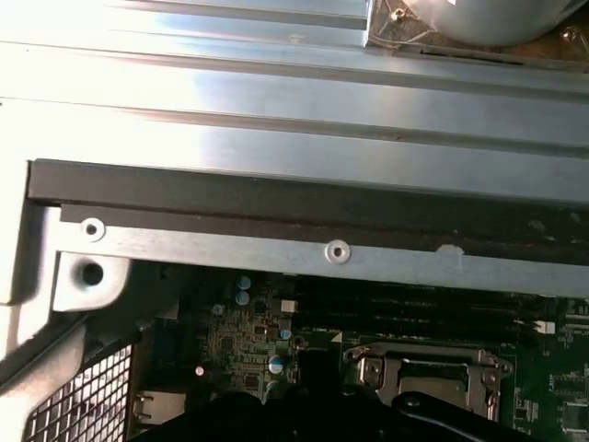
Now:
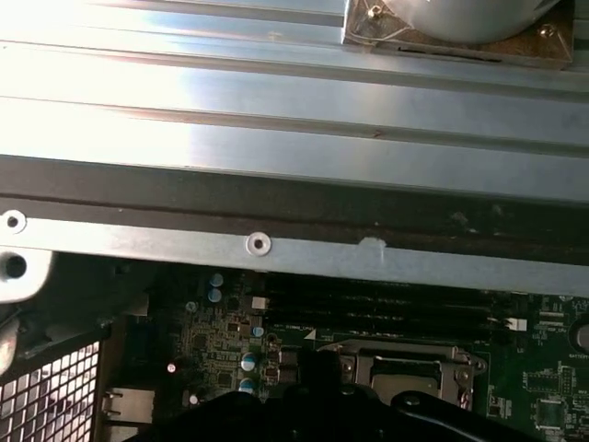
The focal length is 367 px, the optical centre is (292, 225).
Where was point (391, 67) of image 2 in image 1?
[415, 70]
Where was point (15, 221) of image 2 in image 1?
[93, 229]
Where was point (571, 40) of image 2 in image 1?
out of view
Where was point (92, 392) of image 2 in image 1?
[125, 396]
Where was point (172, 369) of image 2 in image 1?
[200, 372]
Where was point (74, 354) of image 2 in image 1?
[110, 357]
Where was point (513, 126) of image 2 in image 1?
[536, 129]
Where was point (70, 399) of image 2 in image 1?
[106, 403]
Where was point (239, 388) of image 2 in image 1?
[266, 390]
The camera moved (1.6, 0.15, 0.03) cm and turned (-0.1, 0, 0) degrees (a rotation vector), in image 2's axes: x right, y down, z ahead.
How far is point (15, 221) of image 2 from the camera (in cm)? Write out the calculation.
Match in image 1: (93, 229)
Lens distortion: small
With the camera's turn undone = (93, 229) rotated by (0.1, 0, 0) degrees = (93, 228)
Shift in x = 93 − 15 = 78 px
Pixels from centre = 93 − 292 = -199 px
Depth = (focal length × move right − pixels from centre × move ahead) / shift = (367 × 1.6 − (-199) × 0.03) / 78 = (587.2 − (-5.97)) / 78 = 593.17 / 78 = 7.6 cm
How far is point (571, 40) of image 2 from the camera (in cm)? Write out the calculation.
Match in image 1: out of view, so can't triangulate
Depth ≈ 25.0 cm
